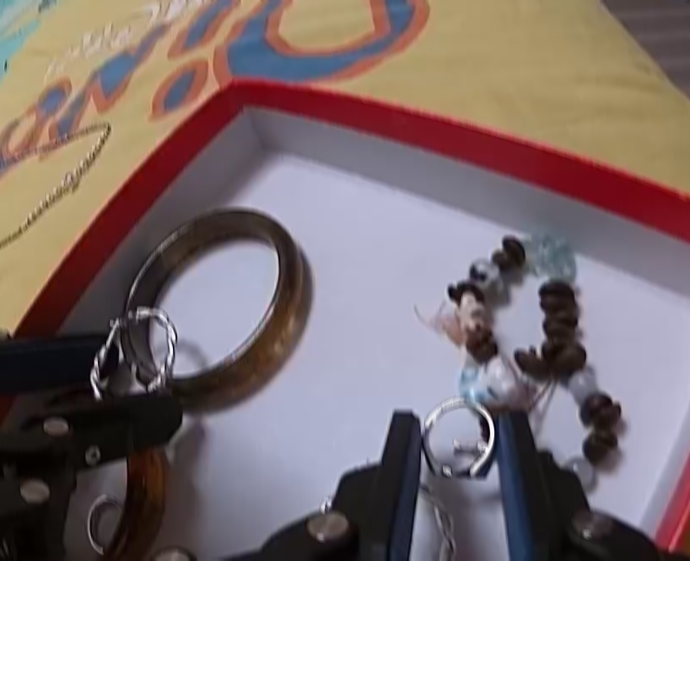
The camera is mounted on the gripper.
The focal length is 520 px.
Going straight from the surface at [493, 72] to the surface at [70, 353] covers 218 mm.
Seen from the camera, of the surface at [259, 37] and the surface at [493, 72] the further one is the surface at [259, 37].
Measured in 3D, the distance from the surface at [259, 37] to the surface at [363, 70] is 93 mm.
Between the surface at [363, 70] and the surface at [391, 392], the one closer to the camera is the surface at [391, 392].
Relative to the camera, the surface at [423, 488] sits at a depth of 126 mm.
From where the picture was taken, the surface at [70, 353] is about 168 mm away.
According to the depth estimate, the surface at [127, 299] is 193 mm from the camera.
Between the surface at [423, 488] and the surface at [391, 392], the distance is 30 mm.
